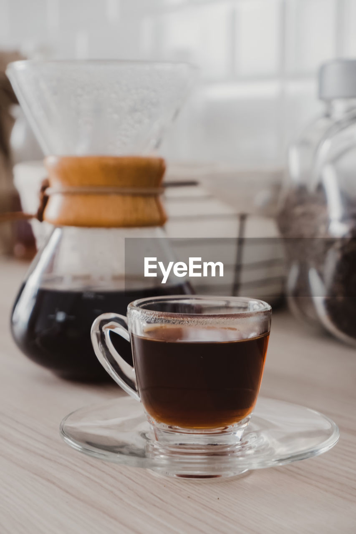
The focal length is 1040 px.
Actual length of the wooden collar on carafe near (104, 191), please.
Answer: Roughly 68 millimetres at its longest.
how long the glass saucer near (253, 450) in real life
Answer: Around 136 millimetres long.
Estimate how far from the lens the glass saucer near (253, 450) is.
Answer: About 506 millimetres.
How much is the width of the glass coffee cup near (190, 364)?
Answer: 88 millimetres or so.
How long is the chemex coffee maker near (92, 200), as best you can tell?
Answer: I'd guess 197 millimetres.
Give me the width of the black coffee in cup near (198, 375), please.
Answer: Something like 63 millimetres.
